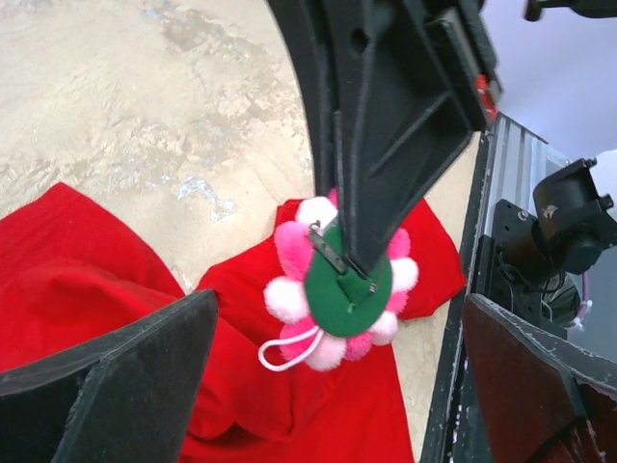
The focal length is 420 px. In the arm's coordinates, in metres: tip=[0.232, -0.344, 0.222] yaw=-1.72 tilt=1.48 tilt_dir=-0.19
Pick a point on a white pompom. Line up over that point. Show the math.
White pompom: pixel (283, 296)
Spot straight below the gripper: (336, 304)
Error right in the picture ≈ -0.020 m
Error up in the picture ≈ -0.002 m
Picture right, in the arm's axes = (cos(yaw), sin(yaw)) = (cos(-1.72), sin(-1.72)) = (-0.149, -0.989)
Picture up, in the arm's axes = (-sin(yaw), cos(yaw)) = (0.989, -0.149)
Move = error right × picture right + error up × picture up = -0.020 × (-0.149, -0.989) + (-0.002) × (0.989, -0.149) = (0.001, 0.020) m
Target = tip + move = (0.232, -0.344) + (0.001, 0.020) = (0.233, -0.324) m
Length of the move = √(0.001² + 0.020²) = 0.02002 m
Already lined up (within 0.02 m)? 0.02002 ≥ 0.02, so no
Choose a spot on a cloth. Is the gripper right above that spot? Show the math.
Cloth: pixel (60, 277)
Spot straight below the gripper: (336, 304)
Error right in the picture ≈ -0.133 m
Error up in the picture ≈ 0.061 m
Picture right, in the arm's axes = (cos(yaw), sin(yaw)) = (cos(-1.72), sin(-1.72)) = (-0.149, -0.989)
Picture up, in the arm's axes = (-sin(yaw), cos(yaw)) = (0.989, -0.149)
Move = error right × picture right + error up × picture up = -0.133 × (-0.149, -0.989) + 0.061 × (0.989, -0.149) = (0.080, 0.122) m
Target = tip + move = (0.232, -0.344) + (0.080, 0.122) = (0.312, -0.222) m
Length of the move = √(0.080² + 0.122²) = 0.146 m
Lined up (within 0.02 m)? 0.146 ≥ 0.02, so no
